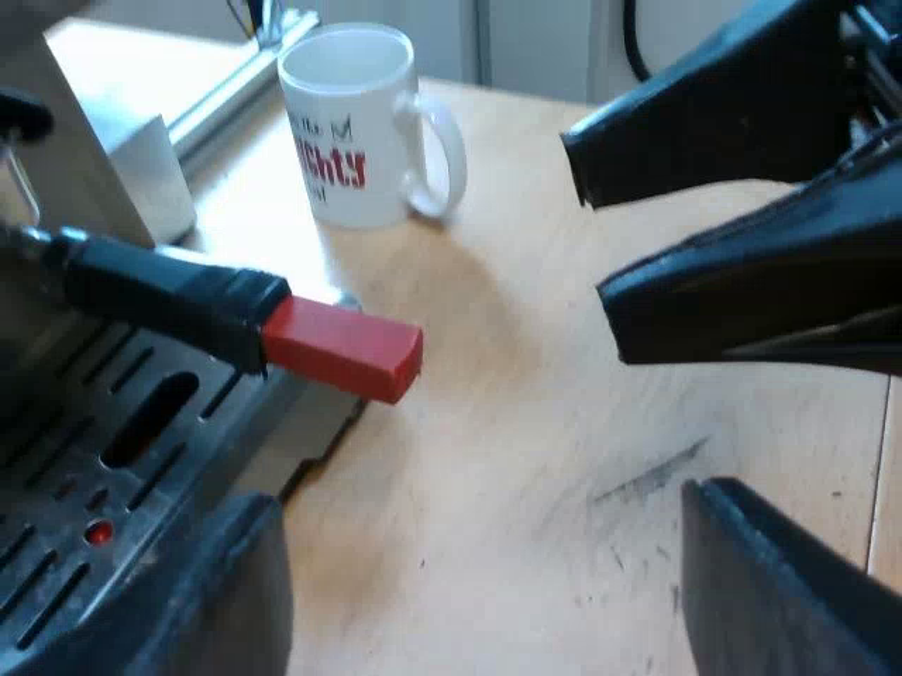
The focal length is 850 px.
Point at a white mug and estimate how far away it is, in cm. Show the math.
Location: (355, 104)
Edge pixels: (296, 144), (444, 107)
Span in the image = √((444 − 296)² + (144 − 107)²) = 153 px
Real span ≈ 9.5 cm
Distance from the camera = focal length × real span ÷ span in the image = 850 × 9.5 ÷ 153 = 52.8 cm
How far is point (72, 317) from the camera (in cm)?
41.4
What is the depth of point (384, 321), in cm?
26.3
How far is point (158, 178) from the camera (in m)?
0.517
